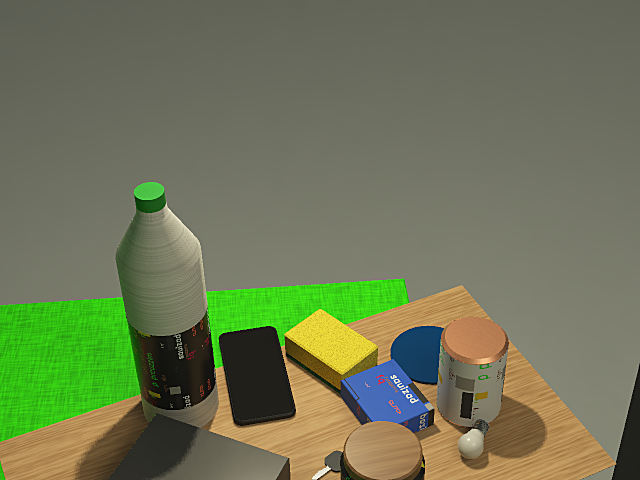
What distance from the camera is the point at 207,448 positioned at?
3.774 feet

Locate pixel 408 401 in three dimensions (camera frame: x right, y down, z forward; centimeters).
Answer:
(10.0, 18.3, 120.6)

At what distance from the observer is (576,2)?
3.744 m

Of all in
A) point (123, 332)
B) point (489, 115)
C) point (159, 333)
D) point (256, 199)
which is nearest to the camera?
point (159, 333)

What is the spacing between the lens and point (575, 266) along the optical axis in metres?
2.650

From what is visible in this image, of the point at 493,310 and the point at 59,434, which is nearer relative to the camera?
the point at 59,434

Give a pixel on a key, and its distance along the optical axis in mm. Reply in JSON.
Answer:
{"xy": [330, 464], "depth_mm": 1172}

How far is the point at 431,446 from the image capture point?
1192mm

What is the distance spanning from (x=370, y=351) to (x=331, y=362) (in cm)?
4.9

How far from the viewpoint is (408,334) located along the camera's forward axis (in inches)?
52.17

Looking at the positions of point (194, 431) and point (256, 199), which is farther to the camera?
point (256, 199)

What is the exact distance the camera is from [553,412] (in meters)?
1.227

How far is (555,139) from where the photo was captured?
10.123 feet

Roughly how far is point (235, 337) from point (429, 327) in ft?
0.795

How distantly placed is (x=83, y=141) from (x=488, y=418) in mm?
2171

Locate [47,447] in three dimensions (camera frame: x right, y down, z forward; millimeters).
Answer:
(-307, 234, 1202)

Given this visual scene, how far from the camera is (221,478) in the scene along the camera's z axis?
111.9cm

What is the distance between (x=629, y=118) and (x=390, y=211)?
0.849m

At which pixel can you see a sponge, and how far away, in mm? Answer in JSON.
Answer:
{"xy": [329, 349], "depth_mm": 1260}
